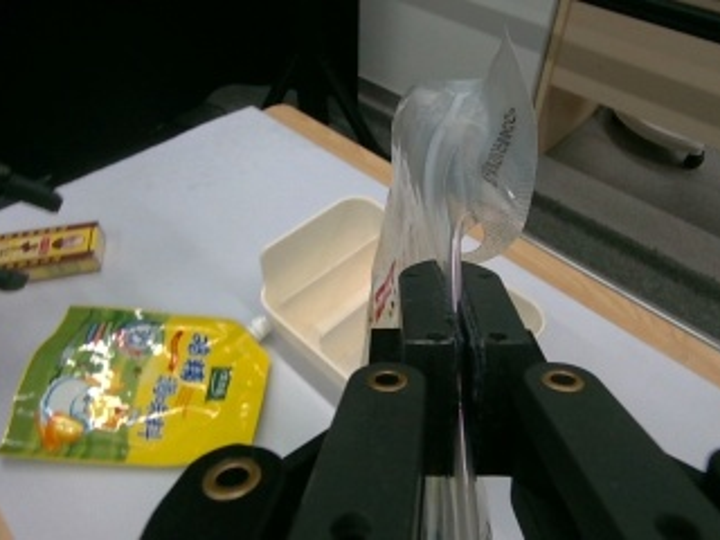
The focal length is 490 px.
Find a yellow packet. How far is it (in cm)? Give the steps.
Location: (138, 394)
Endpoints: (23, 380), (261, 396)
Size in pixels = √((261 - 23)² + (396 - 380)²) = 239 px
Physical size ≈ 19.6 cm
Depth = focal length · physical size / size in pixels = 490 · 19.6 / 239 = 40.2 cm
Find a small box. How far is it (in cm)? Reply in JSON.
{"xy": [57, 253], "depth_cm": 51.8}
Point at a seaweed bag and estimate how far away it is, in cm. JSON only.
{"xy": [457, 201], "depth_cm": 13.0}
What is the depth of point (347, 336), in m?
0.482
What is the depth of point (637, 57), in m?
1.300
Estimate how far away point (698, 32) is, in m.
0.878
